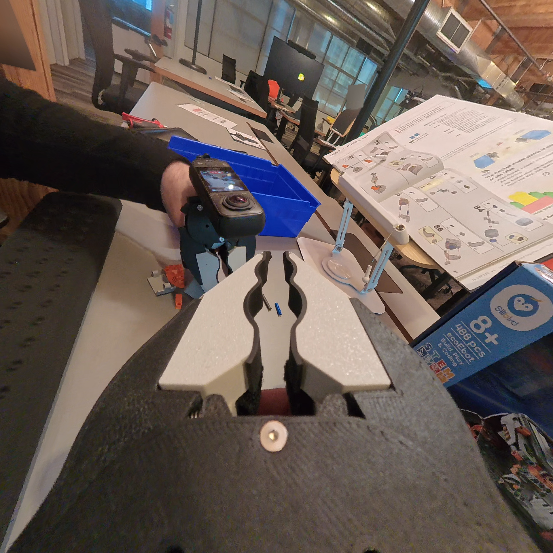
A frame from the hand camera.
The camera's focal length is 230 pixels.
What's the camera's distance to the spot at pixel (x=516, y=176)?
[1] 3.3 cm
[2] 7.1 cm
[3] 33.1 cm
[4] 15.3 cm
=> 3
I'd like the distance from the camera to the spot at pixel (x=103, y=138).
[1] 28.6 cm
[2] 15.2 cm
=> 1
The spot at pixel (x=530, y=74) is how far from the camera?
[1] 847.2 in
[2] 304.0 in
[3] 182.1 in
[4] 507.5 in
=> 3
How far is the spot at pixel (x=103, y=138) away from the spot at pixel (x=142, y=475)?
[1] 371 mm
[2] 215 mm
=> 1
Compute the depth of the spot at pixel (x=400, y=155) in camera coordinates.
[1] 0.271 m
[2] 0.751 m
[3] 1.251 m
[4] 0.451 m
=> 4
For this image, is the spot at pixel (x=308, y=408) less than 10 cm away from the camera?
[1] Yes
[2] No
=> 2
